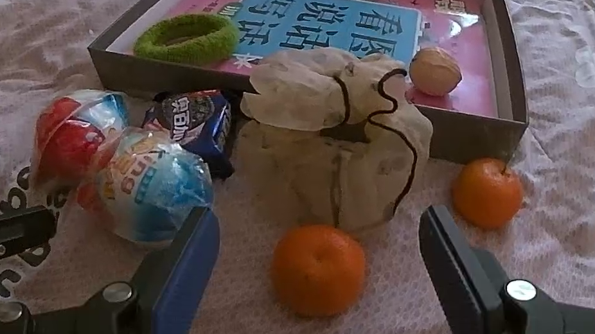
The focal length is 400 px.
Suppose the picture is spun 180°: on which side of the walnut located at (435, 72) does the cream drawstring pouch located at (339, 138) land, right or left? Right.
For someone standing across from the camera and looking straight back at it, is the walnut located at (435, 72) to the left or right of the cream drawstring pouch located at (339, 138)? Left.
